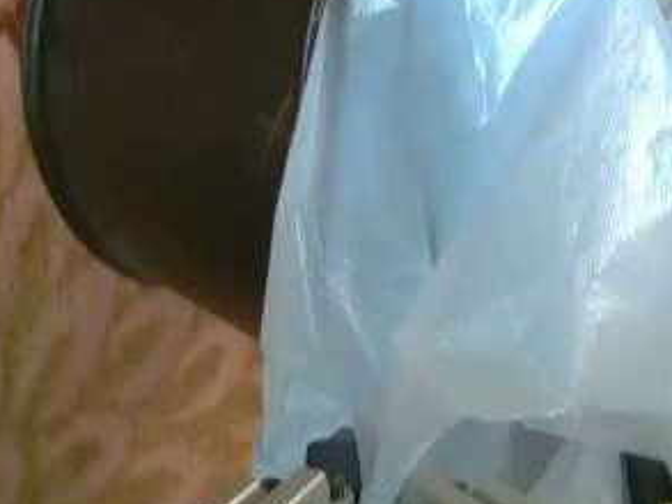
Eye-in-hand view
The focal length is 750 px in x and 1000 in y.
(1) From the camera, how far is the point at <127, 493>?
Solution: 51.9 cm.
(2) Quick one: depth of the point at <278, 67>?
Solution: Around 26.1 cm.
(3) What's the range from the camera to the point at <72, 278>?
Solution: Around 46.3 cm.
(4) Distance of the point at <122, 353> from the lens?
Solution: The camera is 49.7 cm from the point at <122, 353>.
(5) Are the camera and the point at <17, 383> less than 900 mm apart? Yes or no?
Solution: yes
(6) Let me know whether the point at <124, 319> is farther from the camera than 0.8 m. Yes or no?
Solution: no
